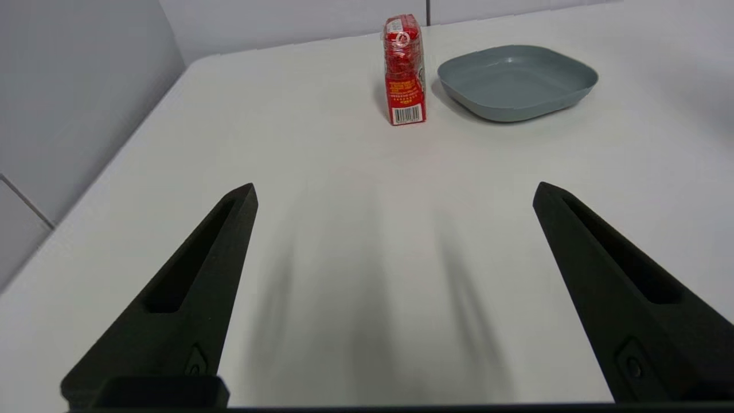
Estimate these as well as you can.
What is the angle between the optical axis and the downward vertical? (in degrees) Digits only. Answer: 49
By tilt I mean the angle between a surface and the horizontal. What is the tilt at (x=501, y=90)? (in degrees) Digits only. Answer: 2
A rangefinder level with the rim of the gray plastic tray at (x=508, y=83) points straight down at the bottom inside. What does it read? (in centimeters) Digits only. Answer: 1.8
